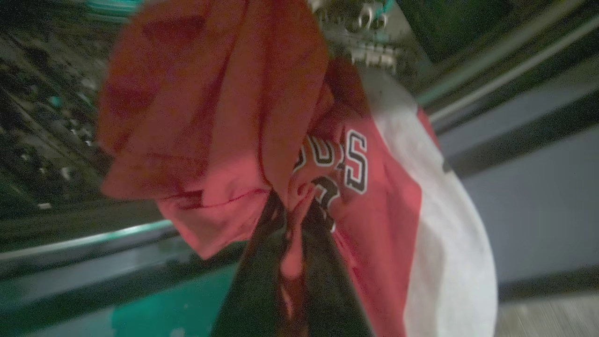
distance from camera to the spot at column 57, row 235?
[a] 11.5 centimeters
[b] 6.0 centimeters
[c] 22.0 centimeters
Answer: [a] 11.5 centimeters
